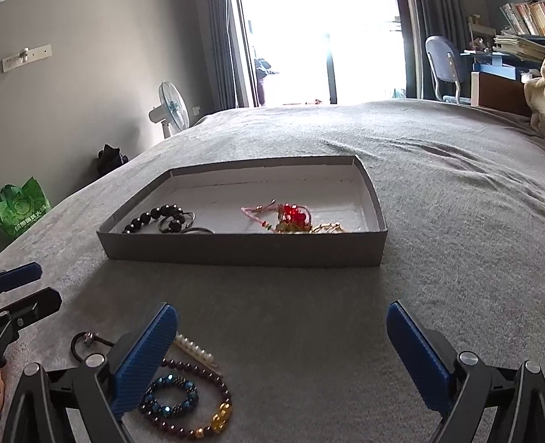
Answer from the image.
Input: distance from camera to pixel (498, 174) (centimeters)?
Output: 32.7
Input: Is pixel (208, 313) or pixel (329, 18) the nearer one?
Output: pixel (208, 313)
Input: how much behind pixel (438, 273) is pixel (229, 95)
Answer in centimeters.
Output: 218.8
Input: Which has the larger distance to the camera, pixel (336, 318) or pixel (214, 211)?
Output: pixel (214, 211)
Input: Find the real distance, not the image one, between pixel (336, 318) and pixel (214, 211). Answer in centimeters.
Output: 21.3
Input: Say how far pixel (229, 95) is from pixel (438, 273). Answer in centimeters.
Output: 260.5
